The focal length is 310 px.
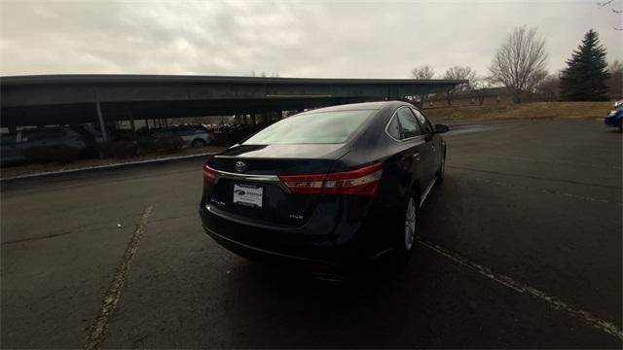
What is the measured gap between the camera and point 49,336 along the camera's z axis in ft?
7.54

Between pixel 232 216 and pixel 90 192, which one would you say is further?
pixel 90 192

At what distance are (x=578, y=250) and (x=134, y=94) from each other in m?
18.9

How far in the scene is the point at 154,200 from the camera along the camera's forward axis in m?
6.19

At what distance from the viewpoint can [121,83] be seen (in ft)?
52.0

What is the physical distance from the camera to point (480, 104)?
4494cm

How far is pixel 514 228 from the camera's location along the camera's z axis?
3.67 m

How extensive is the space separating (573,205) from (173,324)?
524 cm

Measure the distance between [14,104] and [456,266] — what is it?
1928 cm

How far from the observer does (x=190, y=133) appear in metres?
20.0

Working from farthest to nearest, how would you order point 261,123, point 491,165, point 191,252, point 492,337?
point 261,123, point 491,165, point 191,252, point 492,337

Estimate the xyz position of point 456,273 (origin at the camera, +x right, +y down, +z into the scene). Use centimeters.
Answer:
(131, 89, 278)

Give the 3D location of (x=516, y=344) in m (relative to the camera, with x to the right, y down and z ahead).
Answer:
(1.31, 1.08, 1.96)

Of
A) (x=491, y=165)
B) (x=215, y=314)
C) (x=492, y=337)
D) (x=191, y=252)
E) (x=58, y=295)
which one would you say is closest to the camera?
(x=492, y=337)

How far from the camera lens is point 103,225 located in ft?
15.9

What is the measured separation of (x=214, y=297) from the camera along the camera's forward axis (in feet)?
8.74

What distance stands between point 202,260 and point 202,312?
953mm

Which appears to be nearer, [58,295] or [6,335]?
[6,335]

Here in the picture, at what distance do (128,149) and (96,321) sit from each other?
542 inches

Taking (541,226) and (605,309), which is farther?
(541,226)

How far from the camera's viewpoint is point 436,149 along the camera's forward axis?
188 inches

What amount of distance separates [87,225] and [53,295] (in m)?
2.37

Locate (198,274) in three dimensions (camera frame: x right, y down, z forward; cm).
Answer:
(-113, 99, 305)
